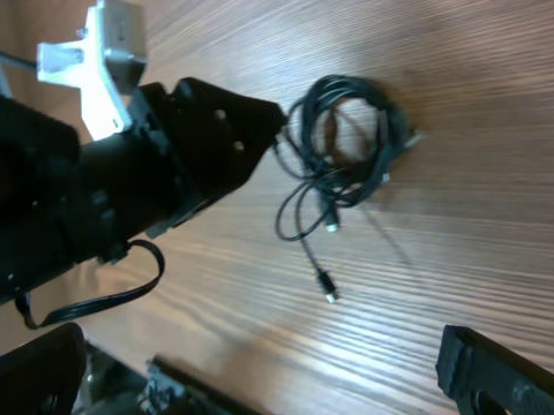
1. What's the camera depth reading for the spot at pixel (126, 309)? Measure in millimetres. A rough figure will do.
684mm
2. As seen in the photo, which lies farther from the camera: the spot at pixel (428, 48) or the spot at pixel (320, 75)?
the spot at pixel (320, 75)
3. Could you estimate how much farther the spot at pixel (259, 62) is from the camera than the spot at pixel (126, 63)? Measure in millimetres. A rough figure will do.
171mm
4. Find out if the spot at pixel (135, 125) is farther than 400mm from the camera
(Y/N)
N
5. I want to know how far the spot at pixel (137, 310) is from the camera. Measure in millimetres. A rough figure will do.
651mm
6. Measure the straight-line distance from the spot at pixel (320, 75) to the spot at pixel (428, 48). Measure in millimetres. A rough figure will do.
94mm
7. What's the spatial distance between the spot at pixel (126, 63) and the spot at pixel (126, 309)? Measure in millimetres. A rough figure will do.
584mm
8. Tell me the distance between the spot at pixel (137, 310) and the spot at pixel (259, 62). Measure in millimetres. A rough figure will do.
485mm
